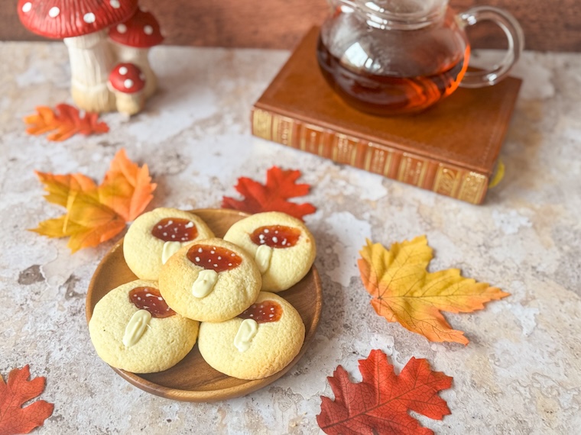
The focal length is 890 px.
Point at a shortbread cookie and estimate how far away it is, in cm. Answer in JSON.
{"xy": [140, 330], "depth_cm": 54.7}
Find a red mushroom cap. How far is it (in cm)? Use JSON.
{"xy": [137, 31], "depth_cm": 68.7}
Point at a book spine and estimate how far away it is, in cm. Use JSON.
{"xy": [371, 157], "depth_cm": 68.4}
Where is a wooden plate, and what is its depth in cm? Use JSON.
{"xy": [194, 367], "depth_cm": 55.5}
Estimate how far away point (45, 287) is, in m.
0.611
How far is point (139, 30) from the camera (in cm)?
68.7
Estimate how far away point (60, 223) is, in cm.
64.2
